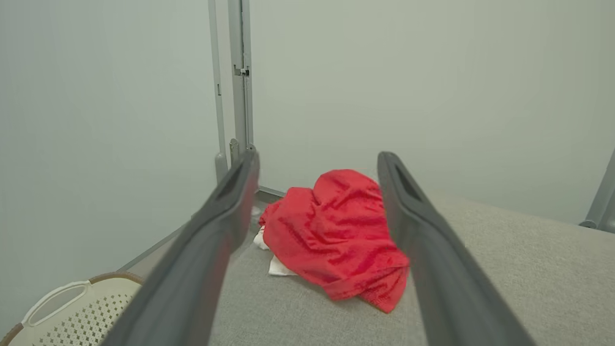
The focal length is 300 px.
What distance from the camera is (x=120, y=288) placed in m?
0.665

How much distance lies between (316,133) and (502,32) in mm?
541

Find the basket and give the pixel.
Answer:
(69, 326)

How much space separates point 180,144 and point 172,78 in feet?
0.583

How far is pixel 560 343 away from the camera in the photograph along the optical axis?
0.282 metres

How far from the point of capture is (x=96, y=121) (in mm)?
575

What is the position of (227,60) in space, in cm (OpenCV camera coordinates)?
(-23.7, -33.4, 85.0)

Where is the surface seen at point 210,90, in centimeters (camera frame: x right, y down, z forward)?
(-27.7, -23.6, 83.3)

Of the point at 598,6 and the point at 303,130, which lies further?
the point at 303,130

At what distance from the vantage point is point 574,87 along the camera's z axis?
60.7 centimetres

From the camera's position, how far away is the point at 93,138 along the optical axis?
58.1 centimetres

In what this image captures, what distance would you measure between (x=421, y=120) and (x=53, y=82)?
796 millimetres

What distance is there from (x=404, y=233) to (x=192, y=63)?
0.795 m

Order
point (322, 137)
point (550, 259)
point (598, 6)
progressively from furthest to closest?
point (322, 137) > point (598, 6) > point (550, 259)

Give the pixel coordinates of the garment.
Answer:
(335,234)

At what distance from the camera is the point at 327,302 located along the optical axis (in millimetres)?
333

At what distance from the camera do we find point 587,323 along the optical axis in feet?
0.977

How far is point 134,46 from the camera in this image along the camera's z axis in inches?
23.46

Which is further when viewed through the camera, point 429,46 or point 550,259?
point 429,46
